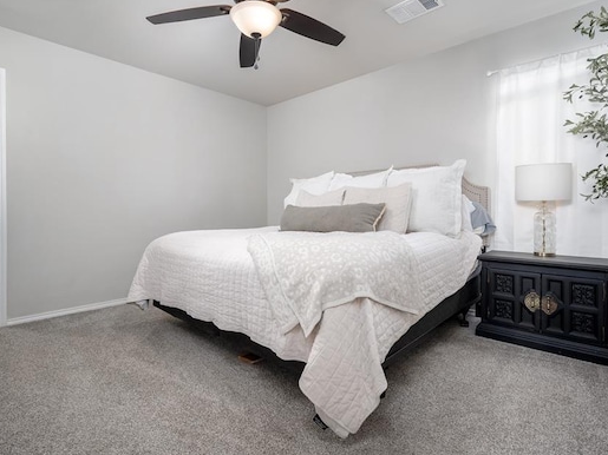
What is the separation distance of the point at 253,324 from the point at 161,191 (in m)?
2.64

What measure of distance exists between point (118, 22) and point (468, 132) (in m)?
3.16

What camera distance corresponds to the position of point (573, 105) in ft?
8.34

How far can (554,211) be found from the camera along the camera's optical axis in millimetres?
2639

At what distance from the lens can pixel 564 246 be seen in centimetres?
259

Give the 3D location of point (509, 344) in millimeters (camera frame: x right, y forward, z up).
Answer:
(1450, 2377, -829)

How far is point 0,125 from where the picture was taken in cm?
265

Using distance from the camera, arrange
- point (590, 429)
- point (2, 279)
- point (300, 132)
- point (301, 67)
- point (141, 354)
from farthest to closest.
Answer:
point (300, 132)
point (301, 67)
point (2, 279)
point (141, 354)
point (590, 429)

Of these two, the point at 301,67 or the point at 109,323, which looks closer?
the point at 109,323

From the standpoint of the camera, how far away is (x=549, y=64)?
2.62 meters

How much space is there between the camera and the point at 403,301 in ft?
5.18

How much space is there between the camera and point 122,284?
3.40 metres

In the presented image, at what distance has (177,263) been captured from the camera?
2.17 metres

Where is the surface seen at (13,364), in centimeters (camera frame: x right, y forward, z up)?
(-181, 199, -85)

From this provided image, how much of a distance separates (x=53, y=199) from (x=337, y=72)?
10.3 ft

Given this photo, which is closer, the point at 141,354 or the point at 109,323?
the point at 141,354

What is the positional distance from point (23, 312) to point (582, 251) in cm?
460

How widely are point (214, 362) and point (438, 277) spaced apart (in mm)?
1492

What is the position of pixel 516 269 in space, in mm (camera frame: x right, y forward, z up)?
(1499, 2365, -294)

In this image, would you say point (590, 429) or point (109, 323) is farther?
point (109, 323)

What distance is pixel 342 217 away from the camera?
7.66 ft

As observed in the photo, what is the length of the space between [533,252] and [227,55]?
324cm

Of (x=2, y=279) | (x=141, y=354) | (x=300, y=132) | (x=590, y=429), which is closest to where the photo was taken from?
(x=590, y=429)
